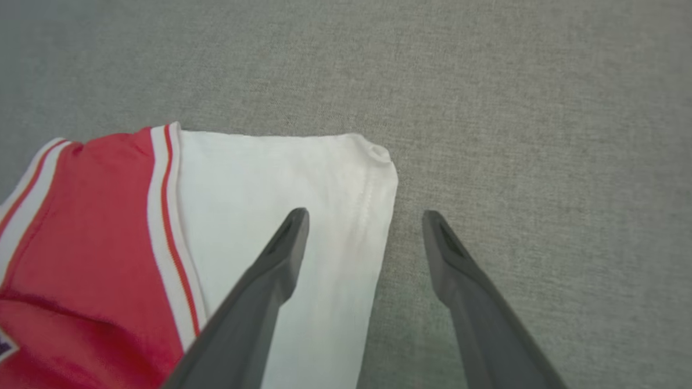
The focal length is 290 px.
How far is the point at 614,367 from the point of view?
0.342 feet

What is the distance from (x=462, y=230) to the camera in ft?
0.414

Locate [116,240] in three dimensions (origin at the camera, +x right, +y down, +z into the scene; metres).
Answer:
(-0.116, 0.023, 0.145)

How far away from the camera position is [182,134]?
16.3cm

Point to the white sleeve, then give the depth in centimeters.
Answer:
(285,180), 14.3 centimeters

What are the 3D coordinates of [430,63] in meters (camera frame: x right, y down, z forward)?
(0.047, -0.073, 0.155)

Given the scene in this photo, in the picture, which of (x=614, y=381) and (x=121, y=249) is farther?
(x=121, y=249)

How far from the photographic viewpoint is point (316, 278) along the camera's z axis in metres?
0.130

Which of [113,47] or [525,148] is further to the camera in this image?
[113,47]

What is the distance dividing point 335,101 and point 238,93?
5.9 cm

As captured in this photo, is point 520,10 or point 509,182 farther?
point 520,10

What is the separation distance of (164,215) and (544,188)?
183 mm

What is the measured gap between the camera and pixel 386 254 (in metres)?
0.129

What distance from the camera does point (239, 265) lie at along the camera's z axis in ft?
0.444

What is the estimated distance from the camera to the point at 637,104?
0.131 meters

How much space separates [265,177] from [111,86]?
0.451 ft

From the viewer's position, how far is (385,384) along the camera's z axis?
116mm

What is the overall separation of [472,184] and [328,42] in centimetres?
11.8
